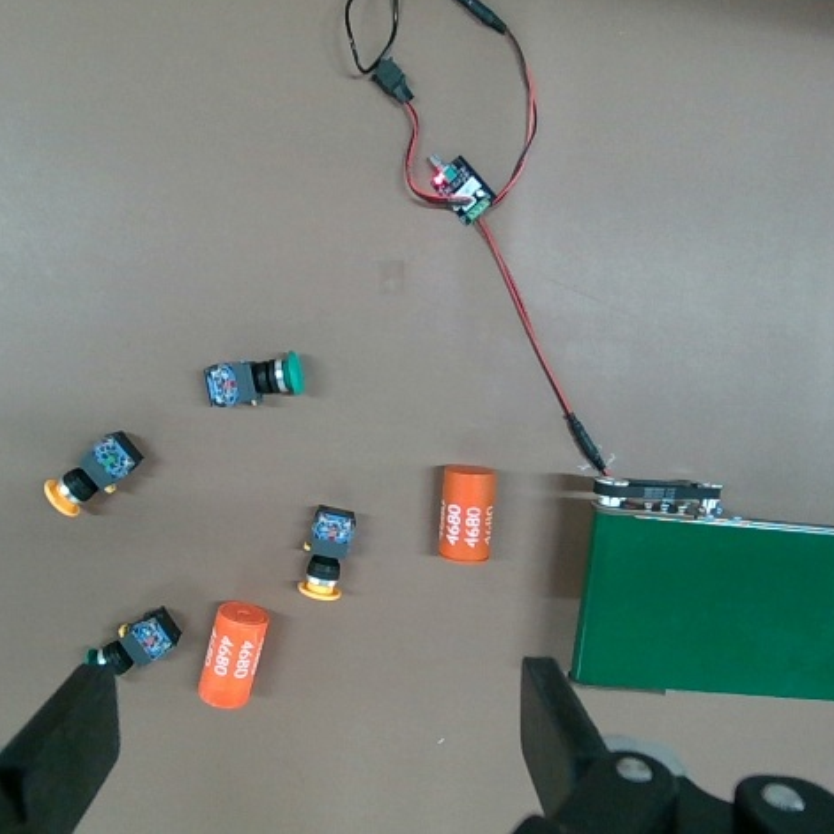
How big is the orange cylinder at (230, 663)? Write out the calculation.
Actual size ≈ 9.1 cm
Edges: (219, 708), (246, 603)
Size in the image = √((246 - 219)² + (708 - 603)²) = 108 px
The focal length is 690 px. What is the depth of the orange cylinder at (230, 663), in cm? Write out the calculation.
Distance = focal length × actual size / size in the image = 690 × 9.1 / 108 = 58.1 cm
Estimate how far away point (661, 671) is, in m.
0.578
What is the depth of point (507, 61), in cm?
57.9
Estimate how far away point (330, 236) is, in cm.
59.3
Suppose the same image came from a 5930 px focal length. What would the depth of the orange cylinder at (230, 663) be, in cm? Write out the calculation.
Distance = focal length × actual size / size in the image = 5930 × 9.1 / 108 = 499.7 cm
